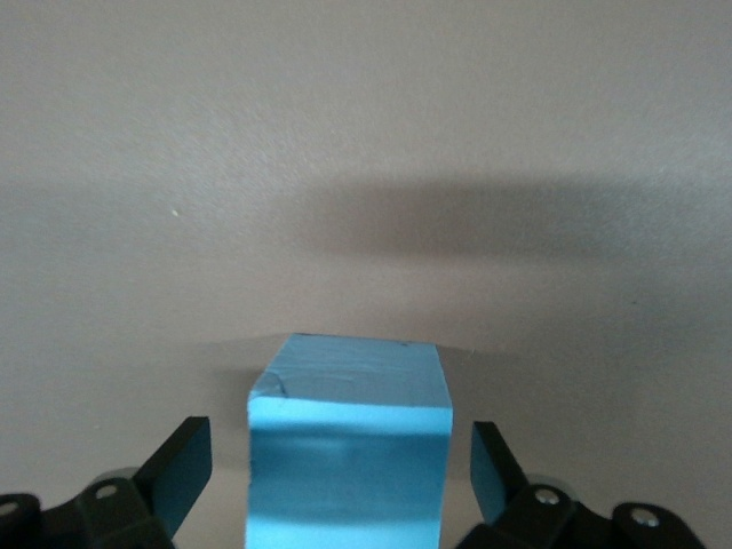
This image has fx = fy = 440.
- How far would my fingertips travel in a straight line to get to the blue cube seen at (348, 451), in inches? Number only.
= 1.7
